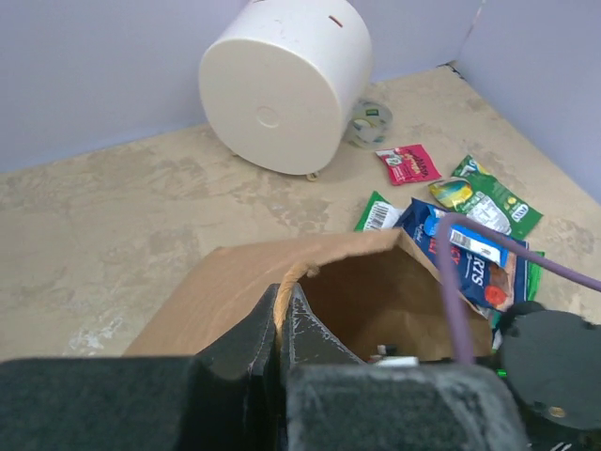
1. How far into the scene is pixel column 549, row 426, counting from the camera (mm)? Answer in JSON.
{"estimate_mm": 166}
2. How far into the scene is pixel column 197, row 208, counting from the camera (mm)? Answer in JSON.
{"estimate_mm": 600}
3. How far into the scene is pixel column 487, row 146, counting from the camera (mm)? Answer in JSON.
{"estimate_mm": 751}
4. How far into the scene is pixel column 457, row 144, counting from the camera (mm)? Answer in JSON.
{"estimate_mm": 744}
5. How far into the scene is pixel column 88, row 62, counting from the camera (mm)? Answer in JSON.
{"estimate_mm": 546}
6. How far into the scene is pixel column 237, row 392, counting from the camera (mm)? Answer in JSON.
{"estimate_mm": 44}
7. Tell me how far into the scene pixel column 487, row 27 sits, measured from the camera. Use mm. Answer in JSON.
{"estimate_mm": 825}
